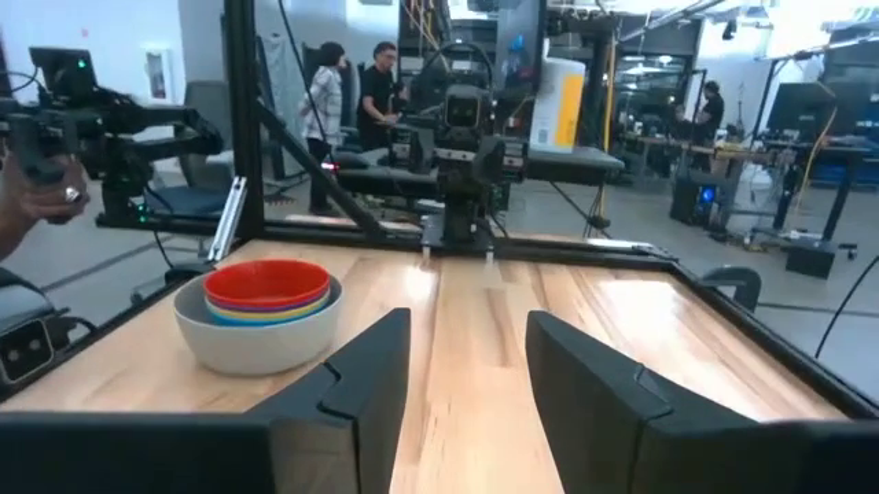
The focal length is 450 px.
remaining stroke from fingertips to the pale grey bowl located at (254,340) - 10.0 inches.
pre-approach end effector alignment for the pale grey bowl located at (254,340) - Left 6.9 inches, down 6.5 inches.
